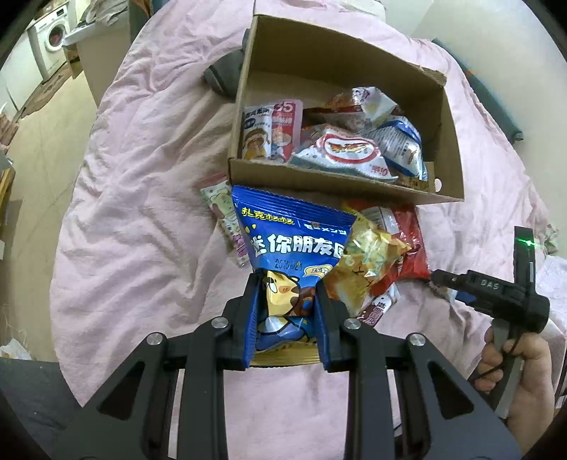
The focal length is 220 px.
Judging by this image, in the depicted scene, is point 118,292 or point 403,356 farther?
point 118,292

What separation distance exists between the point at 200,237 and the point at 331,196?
147 millimetres

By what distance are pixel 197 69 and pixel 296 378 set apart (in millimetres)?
453

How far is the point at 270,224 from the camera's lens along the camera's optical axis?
0.366ft

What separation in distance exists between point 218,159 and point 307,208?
157mm

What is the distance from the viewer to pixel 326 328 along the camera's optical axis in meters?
0.075

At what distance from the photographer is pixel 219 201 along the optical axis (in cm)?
19.9

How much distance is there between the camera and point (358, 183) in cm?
18.2

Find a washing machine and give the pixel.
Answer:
(50, 42)

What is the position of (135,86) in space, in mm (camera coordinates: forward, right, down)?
(230, -237, -225)

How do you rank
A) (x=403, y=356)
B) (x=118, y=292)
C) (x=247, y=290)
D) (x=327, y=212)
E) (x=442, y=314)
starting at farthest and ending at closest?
(x=442, y=314) > (x=118, y=292) > (x=327, y=212) > (x=247, y=290) > (x=403, y=356)

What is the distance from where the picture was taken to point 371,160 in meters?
0.200

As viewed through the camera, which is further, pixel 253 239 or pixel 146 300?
pixel 146 300

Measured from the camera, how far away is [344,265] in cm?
18.2

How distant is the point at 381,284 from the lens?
20.7 cm

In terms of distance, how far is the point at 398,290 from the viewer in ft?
0.760

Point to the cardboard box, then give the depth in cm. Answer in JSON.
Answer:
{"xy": [340, 180], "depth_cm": 17.6}

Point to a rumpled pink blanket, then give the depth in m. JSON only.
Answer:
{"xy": [149, 177], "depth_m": 0.199}

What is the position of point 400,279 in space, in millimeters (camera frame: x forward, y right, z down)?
(238, 142, 64)

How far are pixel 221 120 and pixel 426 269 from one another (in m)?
0.326
